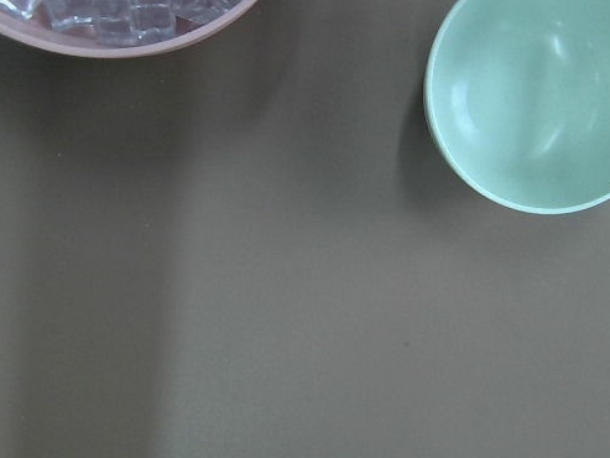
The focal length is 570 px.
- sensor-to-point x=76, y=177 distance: 34.3 cm
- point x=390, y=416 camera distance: 37.1 cm
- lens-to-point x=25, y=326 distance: 35.1 cm
